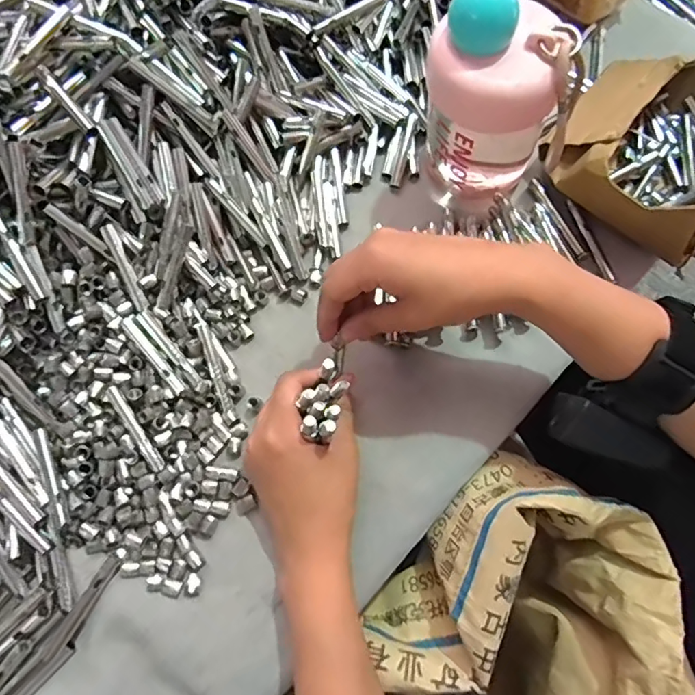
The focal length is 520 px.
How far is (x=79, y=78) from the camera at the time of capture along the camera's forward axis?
1.232ft

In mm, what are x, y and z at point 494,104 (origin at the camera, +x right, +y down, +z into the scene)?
(94, -156, 319)

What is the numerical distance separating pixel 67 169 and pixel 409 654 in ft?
1.321

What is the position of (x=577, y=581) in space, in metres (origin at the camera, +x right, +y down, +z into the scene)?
(0.173, 0.173, 0.399)

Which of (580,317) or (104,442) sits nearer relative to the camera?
(580,317)

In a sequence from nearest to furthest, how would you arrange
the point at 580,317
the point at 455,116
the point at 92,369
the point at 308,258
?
the point at 580,317
the point at 455,116
the point at 92,369
the point at 308,258

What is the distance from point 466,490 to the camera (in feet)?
1.228

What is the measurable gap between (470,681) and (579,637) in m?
0.113

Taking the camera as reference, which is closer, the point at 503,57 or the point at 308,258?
the point at 503,57

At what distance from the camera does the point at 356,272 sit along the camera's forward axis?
11.57 inches

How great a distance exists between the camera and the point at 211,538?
1.203 ft

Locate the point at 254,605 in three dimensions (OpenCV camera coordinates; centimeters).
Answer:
(-5.9, 16.4, 35.3)

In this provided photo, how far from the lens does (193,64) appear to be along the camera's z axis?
0.391 meters

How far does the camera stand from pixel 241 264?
41.4cm

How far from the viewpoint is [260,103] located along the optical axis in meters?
0.420

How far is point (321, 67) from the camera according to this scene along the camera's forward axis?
43.4 centimetres

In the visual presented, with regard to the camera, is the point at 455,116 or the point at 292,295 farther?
the point at 292,295

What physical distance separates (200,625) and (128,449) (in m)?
0.121

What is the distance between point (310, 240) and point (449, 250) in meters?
0.162

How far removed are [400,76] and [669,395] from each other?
13.54 inches

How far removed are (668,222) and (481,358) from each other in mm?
162

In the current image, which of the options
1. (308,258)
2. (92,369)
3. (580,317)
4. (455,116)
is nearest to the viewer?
(580,317)

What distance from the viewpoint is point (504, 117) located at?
32.5 centimetres
